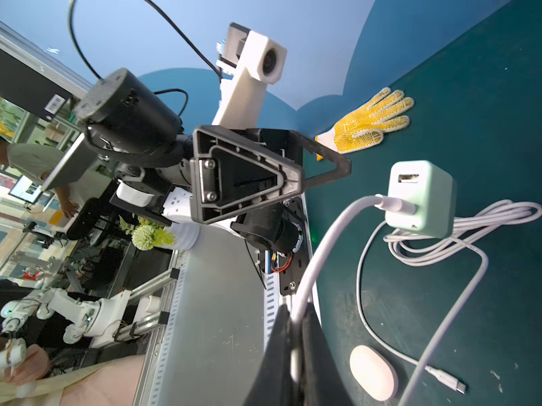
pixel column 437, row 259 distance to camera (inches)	11.7
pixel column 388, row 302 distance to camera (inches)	12.7
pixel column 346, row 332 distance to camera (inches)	13.7
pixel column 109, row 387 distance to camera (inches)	29.7
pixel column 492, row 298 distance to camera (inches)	9.8
